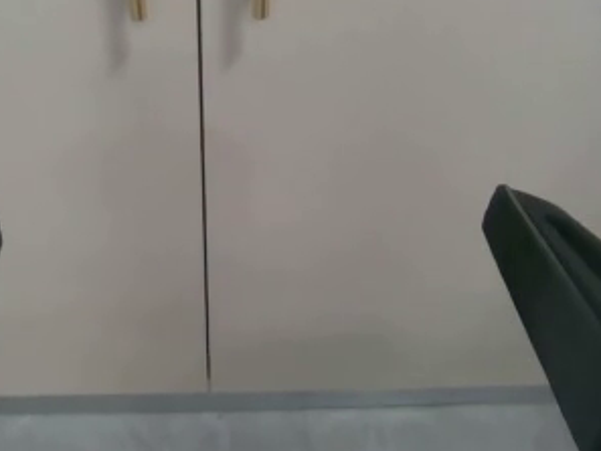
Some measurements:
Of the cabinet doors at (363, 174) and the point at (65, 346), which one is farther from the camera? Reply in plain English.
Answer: Of the point at (65, 346) and the cabinet doors at (363, 174), the one farther from the camera is the point at (65, 346).
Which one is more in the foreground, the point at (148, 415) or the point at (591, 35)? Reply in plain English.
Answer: Between the point at (591, 35) and the point at (148, 415), the nearer to the camera turns out to be the point at (591, 35).
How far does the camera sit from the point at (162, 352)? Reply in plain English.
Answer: The point at (162, 352) appears at a camera distance of 24.8 inches.
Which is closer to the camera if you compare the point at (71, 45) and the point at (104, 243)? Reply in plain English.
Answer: From the camera's viewpoint, the closer of the point at (71, 45) and the point at (104, 243) is the point at (71, 45).
